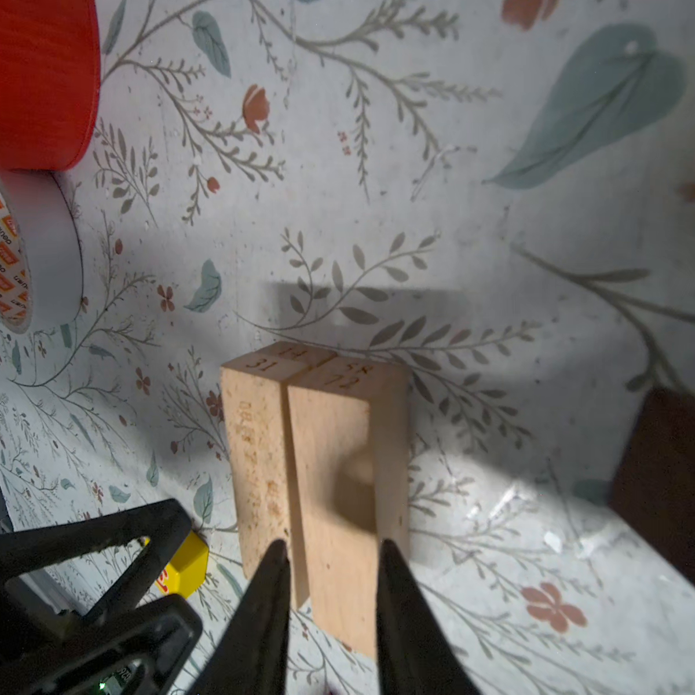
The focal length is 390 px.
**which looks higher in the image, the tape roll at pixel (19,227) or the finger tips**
The tape roll at pixel (19,227)

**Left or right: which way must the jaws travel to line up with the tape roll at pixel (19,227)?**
left

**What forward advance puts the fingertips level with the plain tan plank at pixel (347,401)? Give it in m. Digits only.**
0.016

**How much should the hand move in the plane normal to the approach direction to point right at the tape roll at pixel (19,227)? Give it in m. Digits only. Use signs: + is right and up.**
[-0.147, 0.048]

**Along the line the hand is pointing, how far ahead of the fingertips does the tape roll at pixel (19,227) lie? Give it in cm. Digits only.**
12.9

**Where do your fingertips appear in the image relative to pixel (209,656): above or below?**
Above

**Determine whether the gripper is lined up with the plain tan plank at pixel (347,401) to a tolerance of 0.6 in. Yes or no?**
No

